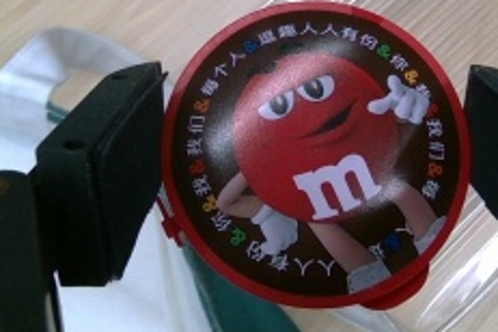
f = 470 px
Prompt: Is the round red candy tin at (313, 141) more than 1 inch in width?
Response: yes

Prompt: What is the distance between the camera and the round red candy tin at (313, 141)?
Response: around 8.6 centimetres

